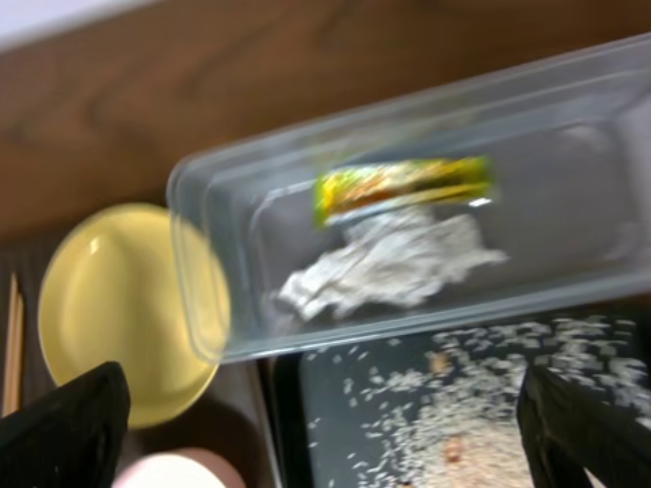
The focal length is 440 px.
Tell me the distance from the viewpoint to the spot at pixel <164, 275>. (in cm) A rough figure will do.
Around 39 centimetres.
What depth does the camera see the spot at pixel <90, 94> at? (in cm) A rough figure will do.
Around 43 centimetres.
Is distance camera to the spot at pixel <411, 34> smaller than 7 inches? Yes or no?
no
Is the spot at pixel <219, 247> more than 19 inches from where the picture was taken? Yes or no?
no
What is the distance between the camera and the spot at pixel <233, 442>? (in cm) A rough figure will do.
The spot at pixel <233, 442> sits about 37 centimetres away.
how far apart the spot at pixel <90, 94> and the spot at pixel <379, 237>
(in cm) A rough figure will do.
About 33 centimetres, straight-line.
